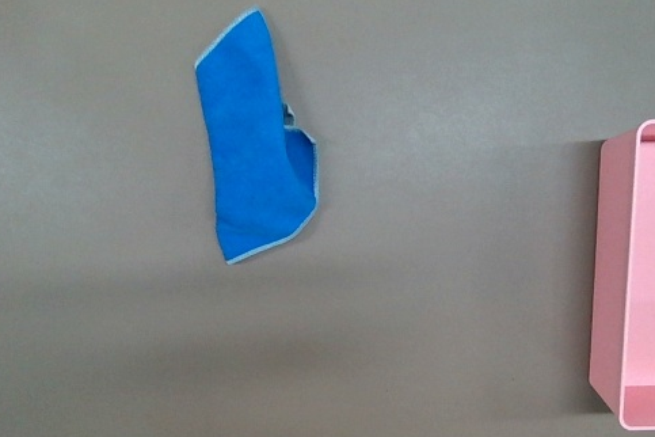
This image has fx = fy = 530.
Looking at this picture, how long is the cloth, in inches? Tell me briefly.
Maybe 10.3 inches.

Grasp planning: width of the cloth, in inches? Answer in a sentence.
It's about 4.1 inches across.

